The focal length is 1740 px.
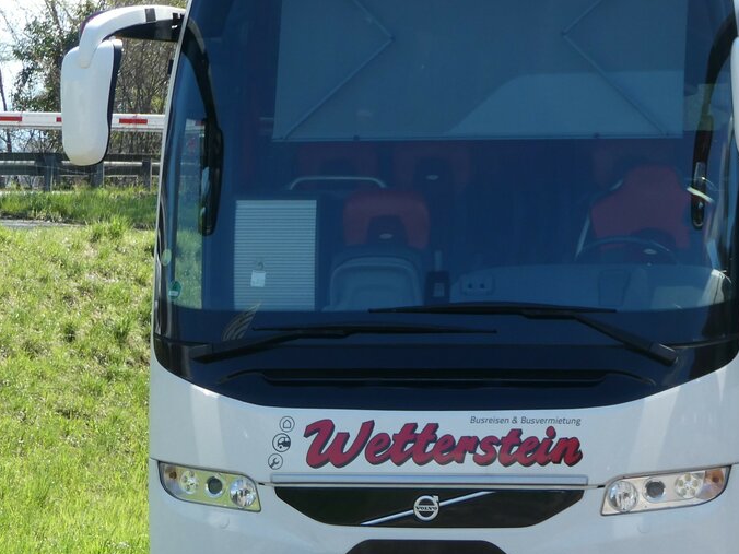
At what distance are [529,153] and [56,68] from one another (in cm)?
4362

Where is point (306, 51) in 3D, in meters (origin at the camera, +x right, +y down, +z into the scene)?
(-0.25, -0.89, 6.92)

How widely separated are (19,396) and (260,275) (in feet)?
31.7

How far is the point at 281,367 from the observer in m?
6.64

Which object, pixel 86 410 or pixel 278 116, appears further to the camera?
pixel 86 410

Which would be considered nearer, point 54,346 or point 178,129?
point 178,129

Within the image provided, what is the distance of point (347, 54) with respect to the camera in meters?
6.91

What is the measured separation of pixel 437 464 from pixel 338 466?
37 centimetres

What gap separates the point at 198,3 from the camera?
711 cm

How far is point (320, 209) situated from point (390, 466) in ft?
3.38

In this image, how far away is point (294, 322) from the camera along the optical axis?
666 cm

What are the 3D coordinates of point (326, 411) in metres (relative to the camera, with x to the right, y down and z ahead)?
(-0.16, 0.50, 6.55)

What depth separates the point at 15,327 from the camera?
17372 millimetres

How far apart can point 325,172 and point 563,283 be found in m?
1.03

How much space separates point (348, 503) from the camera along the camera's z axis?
653 cm

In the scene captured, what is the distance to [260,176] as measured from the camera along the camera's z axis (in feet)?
22.3

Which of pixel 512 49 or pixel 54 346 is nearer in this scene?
pixel 512 49

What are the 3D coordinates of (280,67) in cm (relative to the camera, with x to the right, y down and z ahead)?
(-35, -83, 692)

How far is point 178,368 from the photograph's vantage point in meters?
6.82

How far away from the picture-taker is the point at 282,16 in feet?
23.0

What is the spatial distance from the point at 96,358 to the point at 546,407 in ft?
37.9
